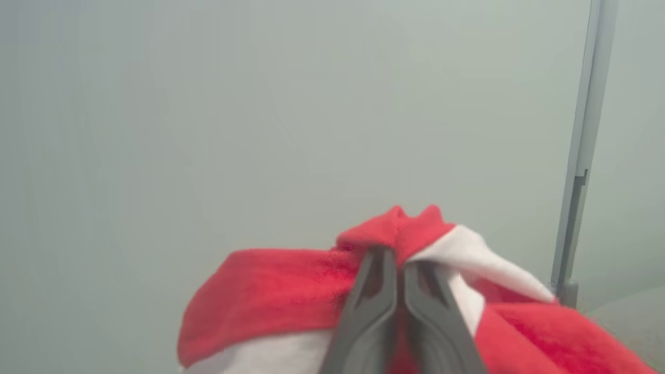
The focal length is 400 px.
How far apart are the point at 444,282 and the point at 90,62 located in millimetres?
561

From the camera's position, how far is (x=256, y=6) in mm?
559

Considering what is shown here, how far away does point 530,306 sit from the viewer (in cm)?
9.3

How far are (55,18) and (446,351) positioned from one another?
1.933 feet

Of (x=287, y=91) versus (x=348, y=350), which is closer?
(x=348, y=350)

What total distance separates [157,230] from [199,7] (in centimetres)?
29.3

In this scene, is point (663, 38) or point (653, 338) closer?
point (653, 338)

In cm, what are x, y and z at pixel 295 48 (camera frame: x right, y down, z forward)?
(-4.7, -19.0, 58.1)

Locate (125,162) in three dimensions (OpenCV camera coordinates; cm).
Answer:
(-25.6, -2.9, 55.5)

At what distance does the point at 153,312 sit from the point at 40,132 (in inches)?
10.51

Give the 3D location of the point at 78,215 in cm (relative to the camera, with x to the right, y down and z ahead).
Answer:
(-31.3, 3.7, 55.3)

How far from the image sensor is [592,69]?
73.1 centimetres

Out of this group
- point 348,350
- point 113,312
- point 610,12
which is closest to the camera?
point 348,350

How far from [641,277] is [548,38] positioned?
2.311 ft

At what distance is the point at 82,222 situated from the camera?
0.556m

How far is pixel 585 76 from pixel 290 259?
0.847 meters

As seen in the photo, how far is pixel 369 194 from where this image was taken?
657mm

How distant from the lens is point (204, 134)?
0.573 m

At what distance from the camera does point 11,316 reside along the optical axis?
0.556 metres

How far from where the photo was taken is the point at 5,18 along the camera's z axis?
0.495 m

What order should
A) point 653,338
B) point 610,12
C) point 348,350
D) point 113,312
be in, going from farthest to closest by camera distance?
point 610,12 → point 113,312 → point 653,338 → point 348,350

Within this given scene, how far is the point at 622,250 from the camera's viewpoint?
34.30 inches

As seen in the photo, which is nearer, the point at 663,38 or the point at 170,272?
the point at 170,272
